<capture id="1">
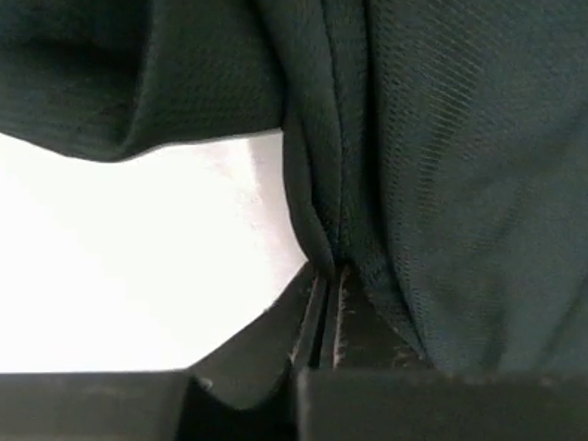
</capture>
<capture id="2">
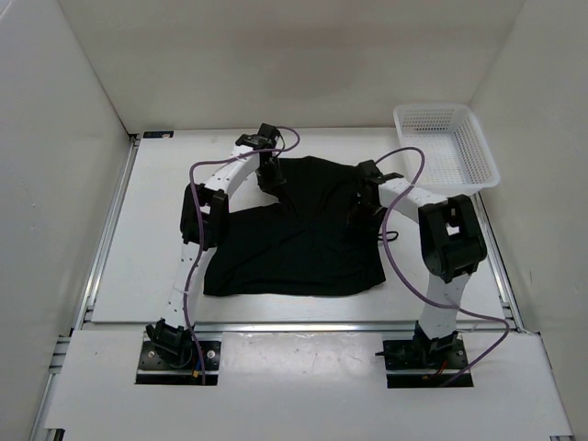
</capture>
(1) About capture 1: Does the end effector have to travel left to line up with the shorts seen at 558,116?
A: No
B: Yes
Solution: A
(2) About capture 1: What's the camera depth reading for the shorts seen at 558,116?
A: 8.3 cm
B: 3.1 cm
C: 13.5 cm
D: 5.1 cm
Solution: C
